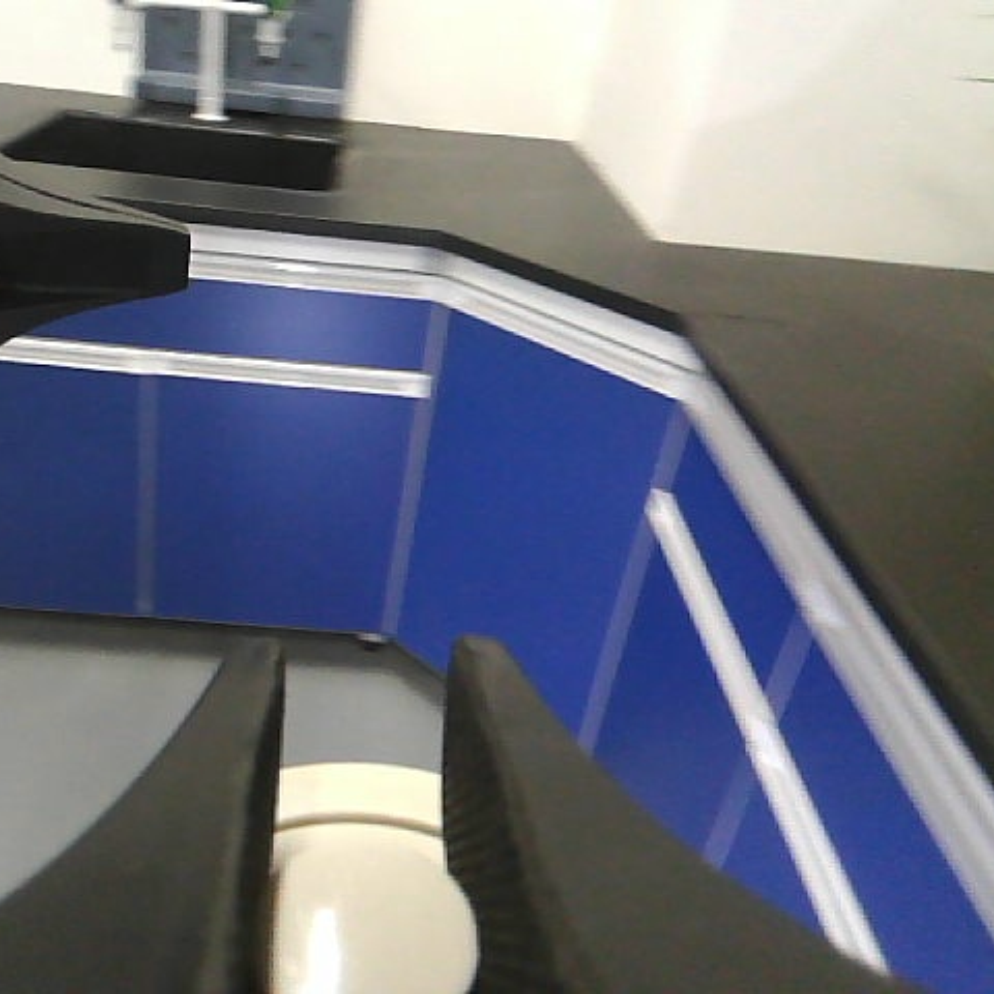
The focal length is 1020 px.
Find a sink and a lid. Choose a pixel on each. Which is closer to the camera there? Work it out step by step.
Sink: at (179, 141), depth ≈ 177.7 cm
Lid: at (361, 912), depth ≈ 9.3 cm
Compare the depths: 9.3 < 177.7
Closer: lid
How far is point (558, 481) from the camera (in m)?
1.320
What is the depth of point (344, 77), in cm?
196.5
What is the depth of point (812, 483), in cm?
77.5
